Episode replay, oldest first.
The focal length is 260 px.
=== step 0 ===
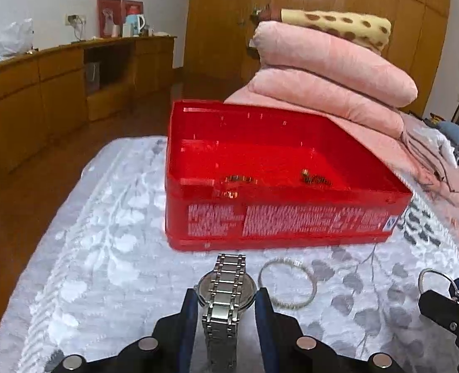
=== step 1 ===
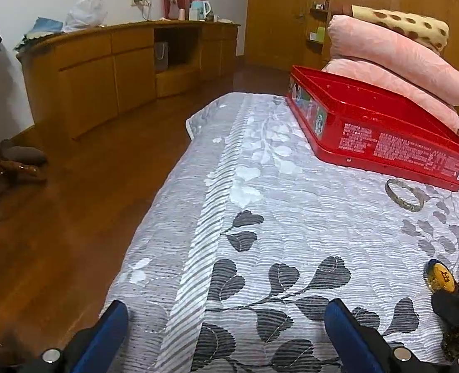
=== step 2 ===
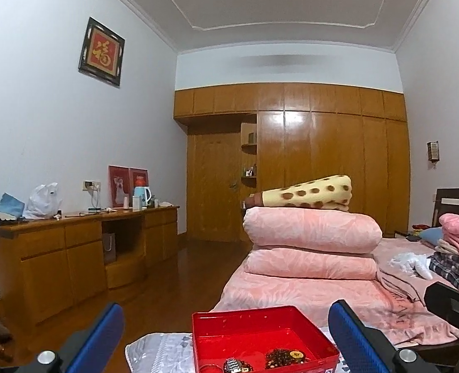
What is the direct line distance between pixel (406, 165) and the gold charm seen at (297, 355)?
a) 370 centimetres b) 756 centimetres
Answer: a)
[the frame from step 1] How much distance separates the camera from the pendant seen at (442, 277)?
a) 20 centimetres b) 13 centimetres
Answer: b)
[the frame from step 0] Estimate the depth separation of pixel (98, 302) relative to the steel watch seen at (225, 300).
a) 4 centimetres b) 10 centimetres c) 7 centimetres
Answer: a)
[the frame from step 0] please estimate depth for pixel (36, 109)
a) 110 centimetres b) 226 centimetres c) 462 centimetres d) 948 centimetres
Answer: a)
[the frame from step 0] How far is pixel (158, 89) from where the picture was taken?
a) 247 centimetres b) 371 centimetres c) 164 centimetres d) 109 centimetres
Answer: a)
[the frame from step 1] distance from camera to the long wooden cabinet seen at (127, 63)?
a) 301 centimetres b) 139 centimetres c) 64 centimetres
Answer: b)
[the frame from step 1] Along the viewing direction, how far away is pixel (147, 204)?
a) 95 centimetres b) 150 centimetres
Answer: a)
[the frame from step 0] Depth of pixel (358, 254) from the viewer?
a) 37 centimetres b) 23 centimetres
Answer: b)
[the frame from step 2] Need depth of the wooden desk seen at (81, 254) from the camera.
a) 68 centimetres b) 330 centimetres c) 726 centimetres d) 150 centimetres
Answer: d)
